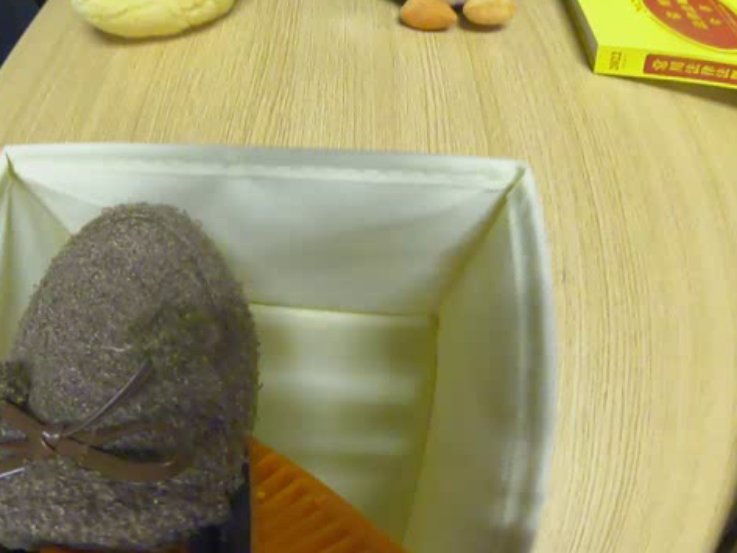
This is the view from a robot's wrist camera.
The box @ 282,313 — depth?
The box @ 282,313 lies at roughly 283 mm from the camera.
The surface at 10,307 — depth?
The surface at 10,307 lies at roughly 169 mm from the camera.
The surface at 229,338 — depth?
The surface at 229,338 lies at roughly 133 mm from the camera.
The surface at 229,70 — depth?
The surface at 229,70 lies at roughly 387 mm from the camera.
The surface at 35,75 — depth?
The surface at 35,75 lies at roughly 377 mm from the camera.
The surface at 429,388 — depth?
The surface at 429,388 lies at roughly 274 mm from the camera.
